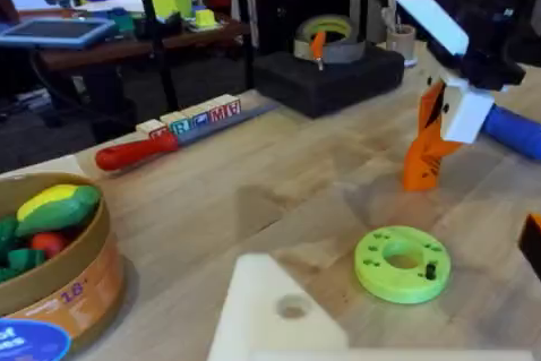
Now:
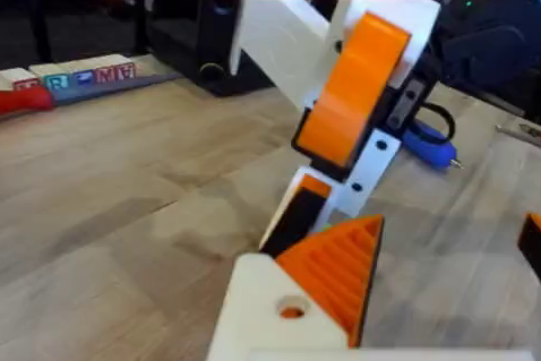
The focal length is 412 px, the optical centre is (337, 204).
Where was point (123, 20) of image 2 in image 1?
[236, 59]
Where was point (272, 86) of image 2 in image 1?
[359, 101]
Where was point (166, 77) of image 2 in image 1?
[267, 108]
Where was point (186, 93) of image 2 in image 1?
[283, 120]
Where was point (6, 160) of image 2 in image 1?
[146, 197]
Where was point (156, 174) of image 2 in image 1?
[261, 197]
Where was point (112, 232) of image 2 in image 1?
[227, 251]
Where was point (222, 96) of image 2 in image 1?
[315, 118]
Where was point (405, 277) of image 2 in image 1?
[506, 280]
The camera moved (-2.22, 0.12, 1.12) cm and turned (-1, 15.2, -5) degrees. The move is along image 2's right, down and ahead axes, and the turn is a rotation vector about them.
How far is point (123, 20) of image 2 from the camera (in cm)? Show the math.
Match in image 1: (236, 59)
Lens distortion: small
With the camera's turn undone = (236, 59) rotated by (1, -15.2, 5) degrees = (123, 21)
Disparity in y = 21 − 20 = 1 px, too small to triangulate
Depth by eye ≈ 297.9 cm
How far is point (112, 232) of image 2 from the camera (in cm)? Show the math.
Match in image 1: (227, 251)
Lens distortion: small
With the camera's turn undone = (227, 251) rotated by (1, -15.2, 5) degrees = (94, 233)
Disparity in x = 94 − 112 = -18 px
Pixels from centre = 94 − 337 = -243 px
Depth = (focal length × move right − pixels from centre × move ahead) ÷ disparity = (412 × (-2.22) − (-243) × 1.12) ÷ (-18) = (-914.64 − (-272.16)) ÷ (-18) = -642.48 ÷ (-18) = 35.7 cm
